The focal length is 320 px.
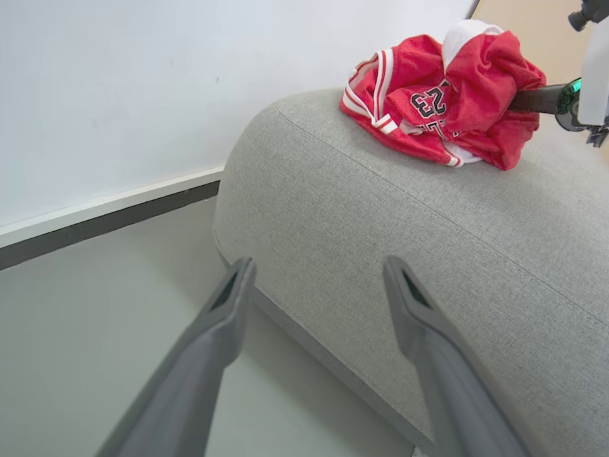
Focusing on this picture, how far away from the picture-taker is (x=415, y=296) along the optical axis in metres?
0.09

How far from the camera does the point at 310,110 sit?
36.4 centimetres

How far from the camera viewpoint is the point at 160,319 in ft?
1.51

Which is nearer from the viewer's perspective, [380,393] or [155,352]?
[380,393]

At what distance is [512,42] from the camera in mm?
282

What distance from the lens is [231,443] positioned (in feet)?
1.18

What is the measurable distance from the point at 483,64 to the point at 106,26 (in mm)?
431

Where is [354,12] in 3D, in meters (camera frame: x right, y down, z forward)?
(0.116, -0.501, 0.739)

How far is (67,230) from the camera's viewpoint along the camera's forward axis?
1.609ft

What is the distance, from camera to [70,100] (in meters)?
0.40

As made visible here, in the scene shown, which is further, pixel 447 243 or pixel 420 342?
pixel 447 243

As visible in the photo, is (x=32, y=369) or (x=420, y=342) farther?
(x=32, y=369)

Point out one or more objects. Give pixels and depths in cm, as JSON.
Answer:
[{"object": "seat", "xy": [479, 253], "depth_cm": 27.3}, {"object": "red jersey", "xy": [441, 104], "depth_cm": 31.2}]

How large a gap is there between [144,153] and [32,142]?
15.8 cm

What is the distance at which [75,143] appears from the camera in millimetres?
439

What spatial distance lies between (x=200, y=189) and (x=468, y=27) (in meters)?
0.54

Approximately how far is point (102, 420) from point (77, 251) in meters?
0.28

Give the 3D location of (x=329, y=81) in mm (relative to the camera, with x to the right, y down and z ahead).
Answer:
(64, -377, 823)
